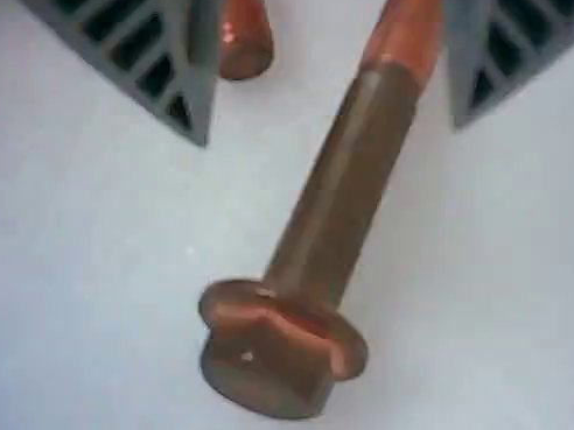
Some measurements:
What's the range from the camera to the spot at pixel (56, 395)? Measure in cm. Round it. Answer in JSON.
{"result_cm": 13}
depth of the spot at pixel (18, 427)
Measure in cm. Round it. Answer in JSON.
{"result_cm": 13}
How far away does the spot at pixel (159, 420) sit from the point where this was shot? Measure in cm. Round it. Answer in JSON.
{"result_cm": 13}
What depth would a depth sensor at the camera report for the spot at pixel (64, 423)? Measure in cm. Round it. Answer in JSON.
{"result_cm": 13}
Taking depth into account, what's the distance between the spot at pixel (48, 390) and the spot at pixel (64, 423)? Measure in cm. Round it. Answer in JSON.
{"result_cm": 1}
